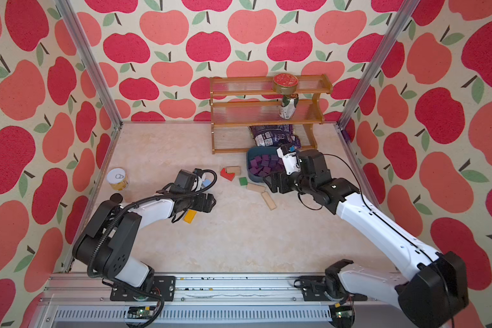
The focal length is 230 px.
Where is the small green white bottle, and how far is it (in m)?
(288, 103), 0.959 m
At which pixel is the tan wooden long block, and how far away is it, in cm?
(271, 206), 93.5 cm
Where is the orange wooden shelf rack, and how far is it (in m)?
(246, 112), 1.218 m
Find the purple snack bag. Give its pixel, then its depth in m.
(263, 135), 1.085 m
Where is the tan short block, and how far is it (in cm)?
(237, 170), 102.8 cm
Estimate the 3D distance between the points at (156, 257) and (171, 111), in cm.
69.5
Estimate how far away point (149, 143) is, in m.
1.15
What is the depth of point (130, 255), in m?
0.49
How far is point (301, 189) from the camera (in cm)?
68.3
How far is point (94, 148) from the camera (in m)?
1.04
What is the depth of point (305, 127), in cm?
119.9
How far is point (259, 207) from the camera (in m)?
0.94
